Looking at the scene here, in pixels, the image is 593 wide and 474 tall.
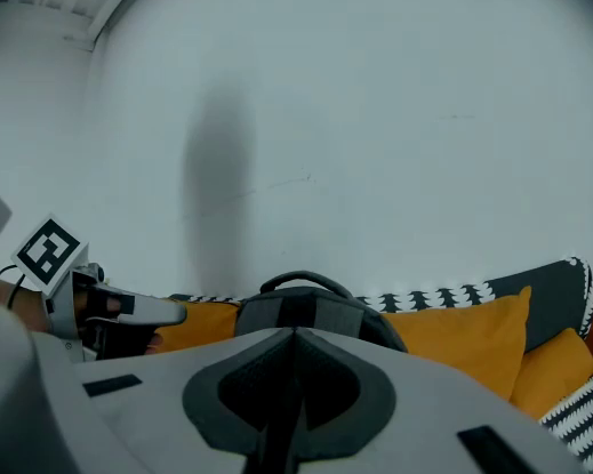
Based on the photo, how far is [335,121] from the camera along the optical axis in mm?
320

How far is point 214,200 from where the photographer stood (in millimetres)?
455

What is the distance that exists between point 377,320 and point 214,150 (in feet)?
1.723

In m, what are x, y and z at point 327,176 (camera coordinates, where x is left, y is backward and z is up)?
(-0.065, -0.353, 0.129)

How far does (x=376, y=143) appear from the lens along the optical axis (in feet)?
1.006

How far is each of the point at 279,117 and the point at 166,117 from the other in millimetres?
441

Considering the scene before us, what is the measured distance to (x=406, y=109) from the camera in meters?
0.269

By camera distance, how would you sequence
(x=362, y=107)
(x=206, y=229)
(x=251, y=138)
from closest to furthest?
(x=362, y=107) < (x=251, y=138) < (x=206, y=229)

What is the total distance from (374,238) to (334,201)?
116 mm

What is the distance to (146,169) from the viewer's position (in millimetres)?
517

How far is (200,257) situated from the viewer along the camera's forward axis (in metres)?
0.521

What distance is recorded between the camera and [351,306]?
206 millimetres

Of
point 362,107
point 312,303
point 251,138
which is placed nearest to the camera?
point 312,303

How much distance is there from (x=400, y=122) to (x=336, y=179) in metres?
0.179

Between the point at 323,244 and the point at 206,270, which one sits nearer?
the point at 323,244

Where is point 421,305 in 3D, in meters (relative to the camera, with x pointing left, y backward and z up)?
(-0.265, -0.303, -0.143)

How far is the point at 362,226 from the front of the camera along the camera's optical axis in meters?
0.354

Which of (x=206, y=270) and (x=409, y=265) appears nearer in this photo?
(x=409, y=265)

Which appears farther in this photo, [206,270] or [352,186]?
[206,270]

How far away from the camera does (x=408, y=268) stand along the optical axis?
0.341 metres

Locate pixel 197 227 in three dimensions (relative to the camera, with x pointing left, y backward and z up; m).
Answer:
(0.312, -0.497, 0.031)

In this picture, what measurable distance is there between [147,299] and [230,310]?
28.4cm

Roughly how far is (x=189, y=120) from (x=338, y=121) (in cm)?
44.3
